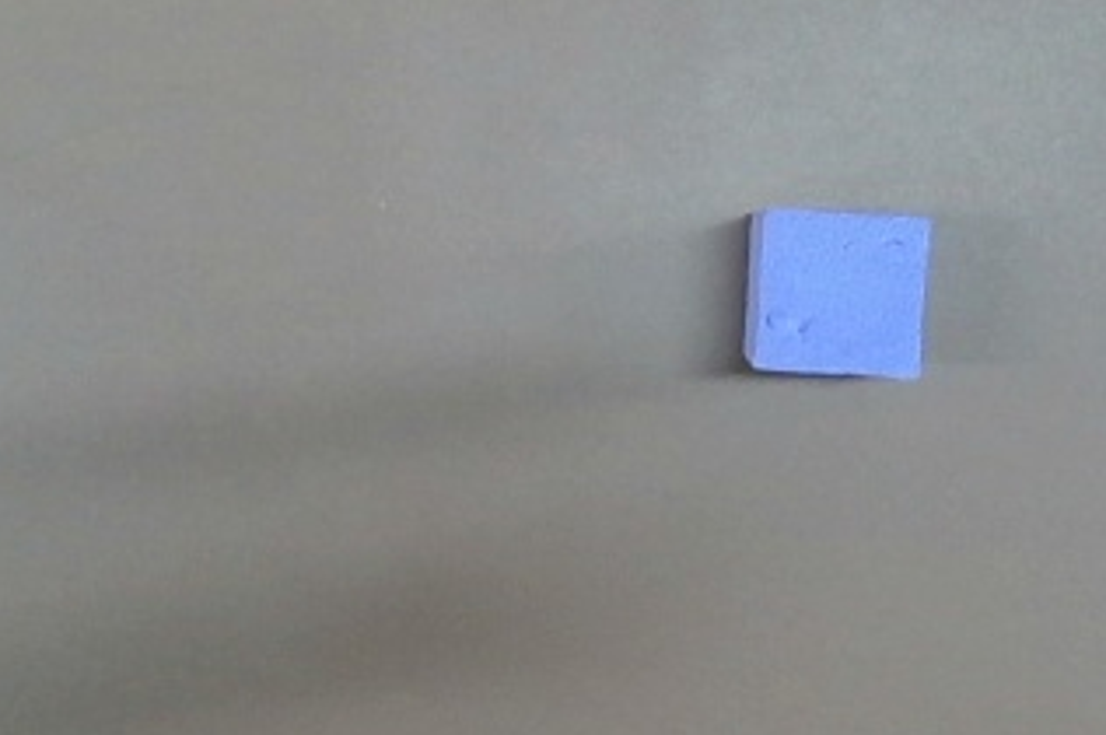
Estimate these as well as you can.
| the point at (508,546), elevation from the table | 0.00m |
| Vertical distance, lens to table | 0.55m |
